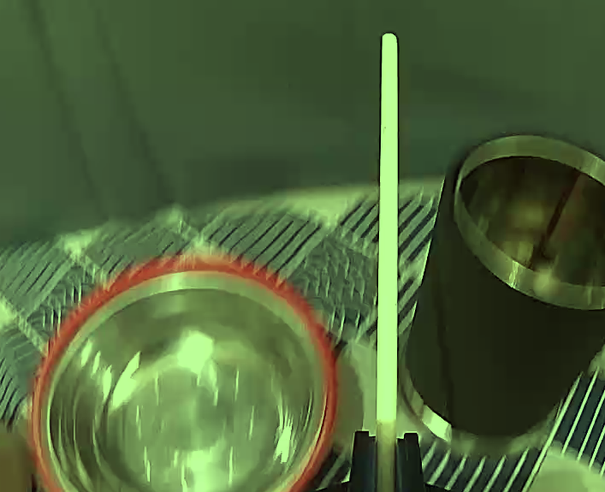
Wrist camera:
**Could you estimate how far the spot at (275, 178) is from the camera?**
About 43.0cm

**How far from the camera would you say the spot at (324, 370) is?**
About 28.0cm

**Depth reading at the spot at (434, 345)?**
About 26.8cm

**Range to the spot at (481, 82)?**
About 37.3cm

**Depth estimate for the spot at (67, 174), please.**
About 39.2cm

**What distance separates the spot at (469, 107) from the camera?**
About 39.1cm

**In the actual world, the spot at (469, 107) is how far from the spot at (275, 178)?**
About 16.5cm

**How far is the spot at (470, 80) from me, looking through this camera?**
About 37.2cm

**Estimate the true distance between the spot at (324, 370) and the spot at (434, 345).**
About 6.1cm

